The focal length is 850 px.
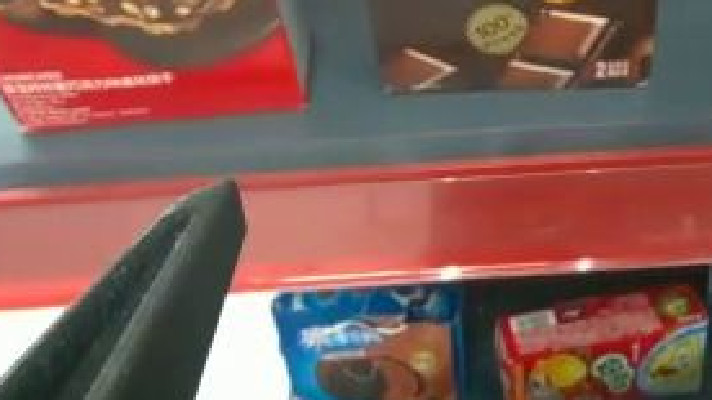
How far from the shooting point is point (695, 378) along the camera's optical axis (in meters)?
0.544

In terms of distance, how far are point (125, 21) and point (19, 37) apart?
0.100 feet

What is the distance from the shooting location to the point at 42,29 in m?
0.254

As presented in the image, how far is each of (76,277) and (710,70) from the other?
0.671 ft

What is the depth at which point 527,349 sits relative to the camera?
0.530 meters

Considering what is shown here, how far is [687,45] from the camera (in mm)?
259

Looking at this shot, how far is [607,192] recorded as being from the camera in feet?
0.790

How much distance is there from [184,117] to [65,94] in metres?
0.033

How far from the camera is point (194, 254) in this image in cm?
11.4

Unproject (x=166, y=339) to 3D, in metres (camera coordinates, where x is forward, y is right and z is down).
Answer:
(0.105, -0.022, 0.017)

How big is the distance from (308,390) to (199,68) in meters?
0.381

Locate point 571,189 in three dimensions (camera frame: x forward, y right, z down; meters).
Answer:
(0.242, 0.063, -0.003)

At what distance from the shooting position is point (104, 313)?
0.336ft

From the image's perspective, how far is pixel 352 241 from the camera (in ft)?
0.851

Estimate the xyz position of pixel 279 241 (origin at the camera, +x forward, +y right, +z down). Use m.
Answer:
(0.263, -0.022, 0.013)

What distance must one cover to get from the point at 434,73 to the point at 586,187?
57 millimetres

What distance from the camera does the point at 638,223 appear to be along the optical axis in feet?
0.803

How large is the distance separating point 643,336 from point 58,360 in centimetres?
47.9
